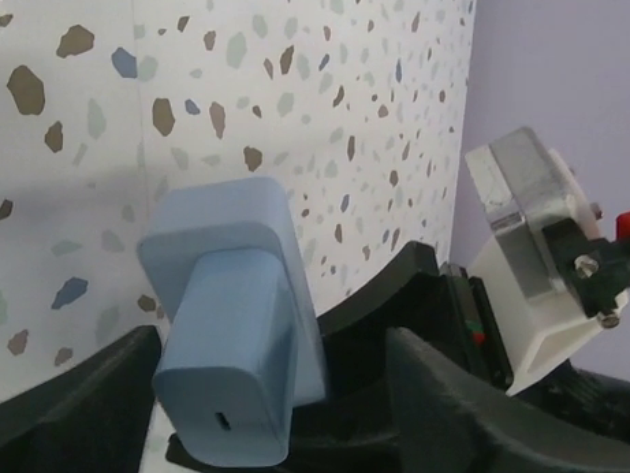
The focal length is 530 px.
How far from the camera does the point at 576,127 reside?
64.9 cm

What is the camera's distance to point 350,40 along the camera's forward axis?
40.7 centimetres

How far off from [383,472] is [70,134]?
0.185 metres

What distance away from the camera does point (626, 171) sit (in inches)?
24.98

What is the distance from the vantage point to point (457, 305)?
18.9cm

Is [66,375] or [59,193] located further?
[59,193]

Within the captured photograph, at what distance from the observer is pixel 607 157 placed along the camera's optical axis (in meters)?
0.640

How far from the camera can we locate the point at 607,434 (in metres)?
0.201

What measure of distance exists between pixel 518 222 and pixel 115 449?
115mm

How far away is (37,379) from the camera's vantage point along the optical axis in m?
0.232

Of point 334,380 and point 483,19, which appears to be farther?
point 483,19

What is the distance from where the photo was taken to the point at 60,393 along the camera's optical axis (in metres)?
0.093

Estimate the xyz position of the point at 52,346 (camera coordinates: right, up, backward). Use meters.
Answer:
(-0.118, -0.050, -0.235)

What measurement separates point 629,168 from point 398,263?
54.7cm

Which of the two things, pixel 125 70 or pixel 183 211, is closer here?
pixel 183 211

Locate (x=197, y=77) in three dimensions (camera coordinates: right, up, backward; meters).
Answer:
(-0.062, 0.084, -0.281)

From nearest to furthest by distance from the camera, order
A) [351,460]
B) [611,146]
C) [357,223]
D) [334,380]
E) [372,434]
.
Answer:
[372,434] < [351,460] < [334,380] < [357,223] < [611,146]

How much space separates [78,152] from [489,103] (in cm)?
58.0

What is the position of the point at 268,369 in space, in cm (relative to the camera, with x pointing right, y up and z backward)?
(-1.1, -3.1, -12.5)

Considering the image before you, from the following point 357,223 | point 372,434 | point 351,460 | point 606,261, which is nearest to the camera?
point 606,261

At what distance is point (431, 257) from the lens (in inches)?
8.16

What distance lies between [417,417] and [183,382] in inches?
2.06

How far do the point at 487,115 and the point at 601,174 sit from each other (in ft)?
0.509
